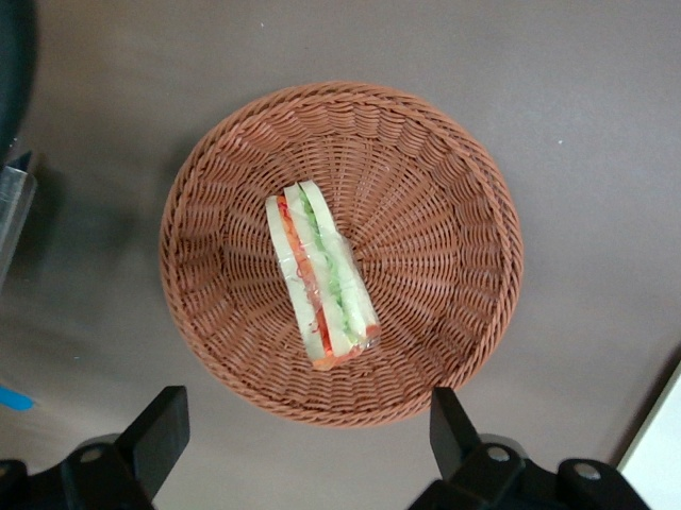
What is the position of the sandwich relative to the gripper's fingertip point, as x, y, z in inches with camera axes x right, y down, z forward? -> (0.3, -0.5, 4.5)
